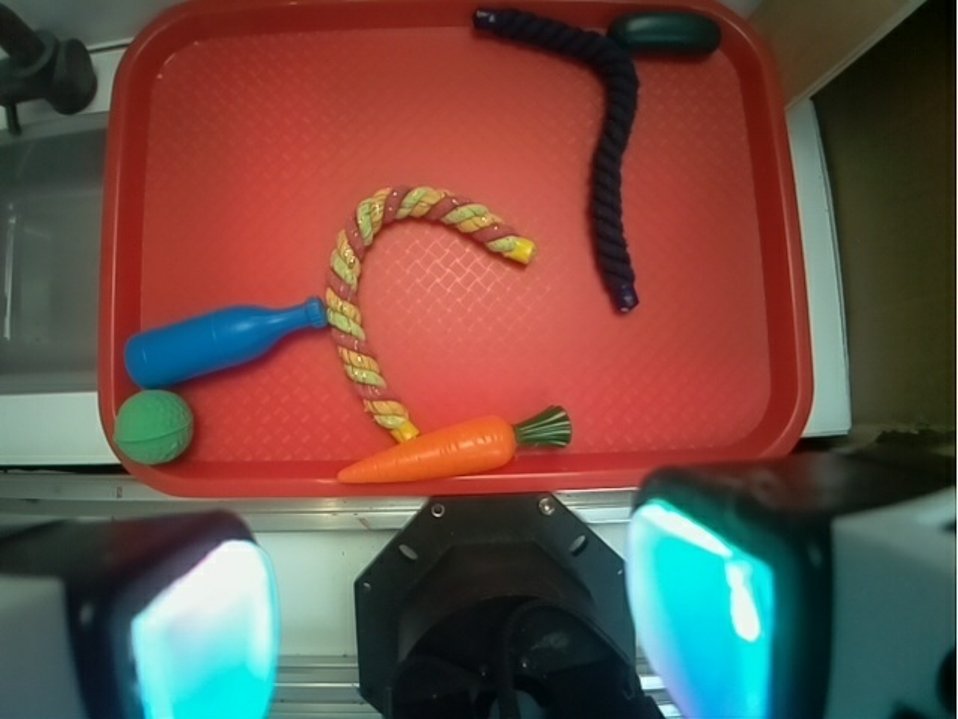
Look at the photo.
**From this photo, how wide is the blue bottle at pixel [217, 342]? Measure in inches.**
The physical width of the blue bottle at pixel [217, 342] comes out to 1.2in.

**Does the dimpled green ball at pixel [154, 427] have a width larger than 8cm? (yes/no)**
no

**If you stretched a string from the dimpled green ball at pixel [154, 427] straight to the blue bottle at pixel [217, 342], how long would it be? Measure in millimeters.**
As the crow flies, the dimpled green ball at pixel [154, 427] to the blue bottle at pixel [217, 342] is 53mm.

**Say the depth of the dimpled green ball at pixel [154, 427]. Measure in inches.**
The z-distance from the camera to the dimpled green ball at pixel [154, 427] is 9.6in.

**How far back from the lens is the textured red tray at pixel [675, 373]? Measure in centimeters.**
The textured red tray at pixel [675, 373] sits 29.0cm from the camera.

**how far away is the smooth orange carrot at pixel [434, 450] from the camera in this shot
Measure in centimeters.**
The smooth orange carrot at pixel [434, 450] is at a depth of 25.7cm.

